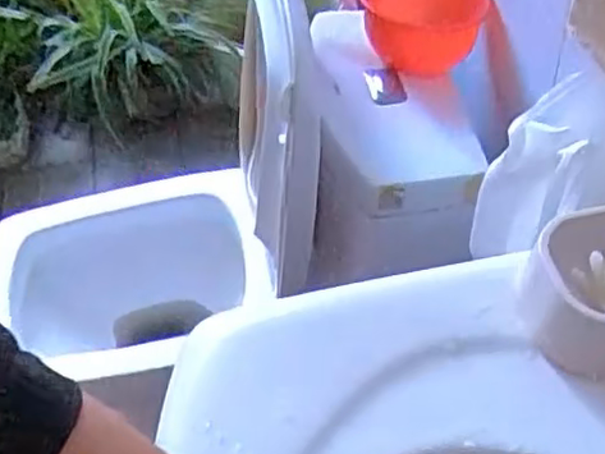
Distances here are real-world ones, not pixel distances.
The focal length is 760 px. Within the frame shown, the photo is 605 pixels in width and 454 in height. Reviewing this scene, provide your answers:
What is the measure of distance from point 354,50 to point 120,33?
891 millimetres

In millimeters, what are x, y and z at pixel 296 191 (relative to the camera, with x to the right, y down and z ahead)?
(-5, -48, 1065)

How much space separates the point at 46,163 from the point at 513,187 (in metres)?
1.465

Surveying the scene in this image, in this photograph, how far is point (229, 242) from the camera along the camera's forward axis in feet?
4.074

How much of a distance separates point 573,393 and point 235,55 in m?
1.461

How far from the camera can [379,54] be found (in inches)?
42.14

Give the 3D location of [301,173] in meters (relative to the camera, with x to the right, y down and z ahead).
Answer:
(0.002, -0.072, 1.060)

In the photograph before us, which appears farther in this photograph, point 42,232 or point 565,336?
point 42,232

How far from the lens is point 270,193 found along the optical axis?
1089 mm

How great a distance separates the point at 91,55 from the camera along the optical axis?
5.910 feet

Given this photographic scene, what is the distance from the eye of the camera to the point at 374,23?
105.2 centimetres

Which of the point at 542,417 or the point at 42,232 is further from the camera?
the point at 42,232

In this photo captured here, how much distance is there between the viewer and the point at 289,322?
552mm

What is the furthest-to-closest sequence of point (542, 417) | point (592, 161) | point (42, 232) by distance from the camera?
point (42, 232) → point (592, 161) → point (542, 417)

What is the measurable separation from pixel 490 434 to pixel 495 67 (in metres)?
0.839

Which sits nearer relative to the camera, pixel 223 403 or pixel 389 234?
pixel 223 403

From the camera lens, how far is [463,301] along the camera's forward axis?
553mm

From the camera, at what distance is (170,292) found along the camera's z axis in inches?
50.08

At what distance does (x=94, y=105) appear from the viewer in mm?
1871

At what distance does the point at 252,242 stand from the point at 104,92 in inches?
27.32

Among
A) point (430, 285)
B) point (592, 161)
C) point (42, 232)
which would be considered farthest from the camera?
point (42, 232)

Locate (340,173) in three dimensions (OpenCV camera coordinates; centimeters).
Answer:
(5.0, -6.7, 96.4)

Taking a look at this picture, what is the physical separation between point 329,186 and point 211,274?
1.122ft
